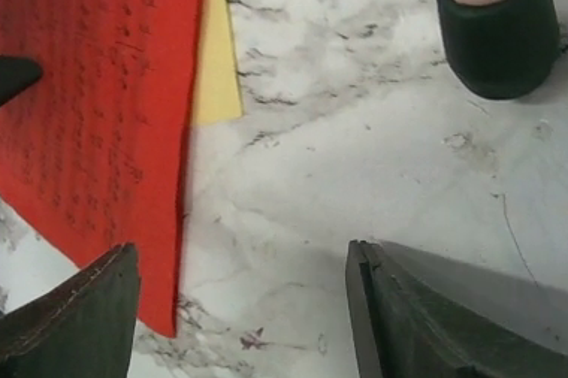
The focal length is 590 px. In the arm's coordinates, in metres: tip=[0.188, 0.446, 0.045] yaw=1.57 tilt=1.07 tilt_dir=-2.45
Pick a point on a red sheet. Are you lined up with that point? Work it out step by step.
Red sheet: pixel (72, 17)
Where the gripper would land, going straight down: (319, 243)
Offset right in the picture ≈ -0.142 m
Offset up in the picture ≈ 0.080 m
Picture right, in the arm's axes = (cos(yaw), sin(yaw)) = (cos(1.57), sin(1.57)) = (0.001, 1.000)
Picture up, in the arm's axes = (-sin(yaw), cos(yaw)) = (-1.000, 0.001)
Move = offset right × picture right + offset up × picture up = -0.142 × (0.001, 1.000) + 0.080 × (-1.000, 0.001) = (-0.080, -0.142) m
Goal = tip + move = (0.188, 0.446) + (-0.080, -0.142) = (0.108, 0.304) m
Length of the move = √((-0.080)² + (-0.142)²) = 0.163 m
Lined up (within 0.02 m)? 0.163 ≥ 0.02, so no
